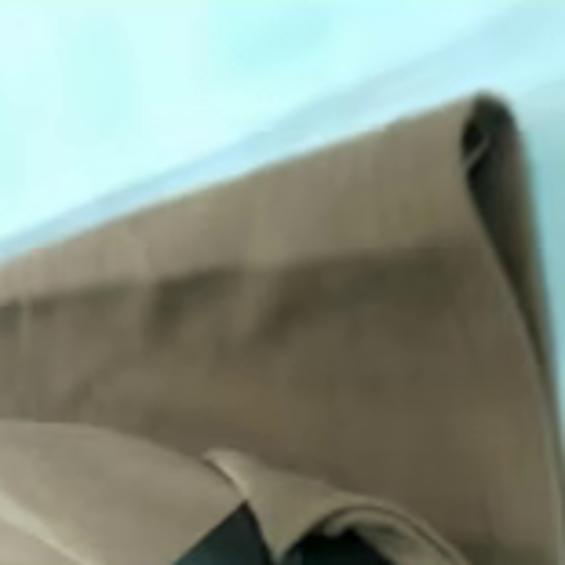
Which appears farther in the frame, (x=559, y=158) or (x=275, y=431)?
(x=275, y=431)

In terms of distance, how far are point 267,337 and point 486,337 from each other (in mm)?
64

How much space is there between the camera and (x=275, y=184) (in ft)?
0.725

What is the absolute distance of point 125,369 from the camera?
0.899 ft

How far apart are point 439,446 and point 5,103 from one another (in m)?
0.216

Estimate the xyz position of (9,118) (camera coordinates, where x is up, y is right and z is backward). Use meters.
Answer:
(0.063, -0.105, -0.325)

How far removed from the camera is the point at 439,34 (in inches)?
7.31

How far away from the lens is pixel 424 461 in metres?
0.209

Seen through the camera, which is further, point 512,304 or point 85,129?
point 85,129

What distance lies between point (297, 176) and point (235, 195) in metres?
0.022

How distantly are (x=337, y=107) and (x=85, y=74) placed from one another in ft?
0.360

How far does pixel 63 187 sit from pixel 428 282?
162 mm

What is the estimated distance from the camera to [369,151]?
20.1 centimetres

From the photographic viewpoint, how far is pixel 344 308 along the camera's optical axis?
0.216 metres

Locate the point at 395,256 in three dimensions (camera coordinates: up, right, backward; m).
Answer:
(0.006, 0.027, -0.201)

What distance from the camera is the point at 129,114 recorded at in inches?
10.69

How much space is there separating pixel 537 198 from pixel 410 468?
0.076 m

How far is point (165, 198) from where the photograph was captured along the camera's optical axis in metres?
0.268

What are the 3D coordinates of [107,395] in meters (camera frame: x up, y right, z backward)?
(-0.038, -0.059, -0.281)

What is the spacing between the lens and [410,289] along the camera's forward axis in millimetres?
203
